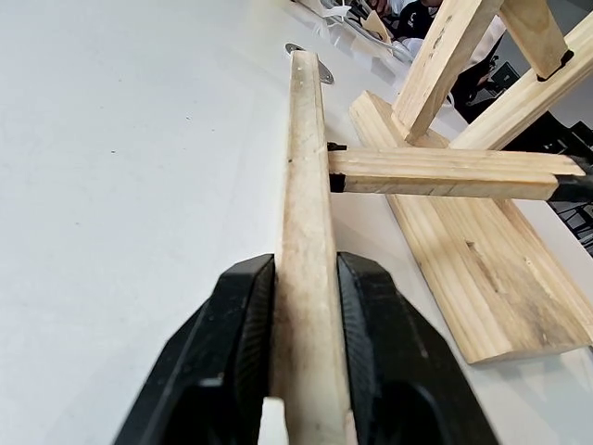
Can you tell me which is farther away, the loose leg seen at (304, 140) or the spot at pixel (329, 395)? Tell me briefly. The loose leg seen at (304, 140) is farther.
Depth of the spot at pixel (559, 86) from the viewer in centimeters? No need to be exact. Tell me briefly. It's roughly 23 cm from the lens.
Distance of the spot at pixel (93, 185) from the lens in centimeters? No need to be exact. Tell me briefly. Around 12 cm.
Does the spot at pixel (37, 207) lie farther from the camera than the spot at pixel (131, 158)? Nope.
How far away from the viewer does the spot at pixel (455, 183) sit in centimeters? No need to be exact. Tell me briefly. About 14 cm.
I'd like the distance from the camera to the spot at pixel (174, 273). Answer in centimeters. No need to be exact. Tell me briefly. Its depth is about 12 cm.
What's the 3D distance the spot at pixel (329, 395) to the loose leg seen at (304, 140) in centimeters? No need to be exact. Tell me briefly. My estimate is 11 cm.
So how far is the spot at pixel (455, 183) from the spot at pixel (559, 86) in centimeters? No need to be exact. Tell me briefly. Roughly 19 cm in a straight line.
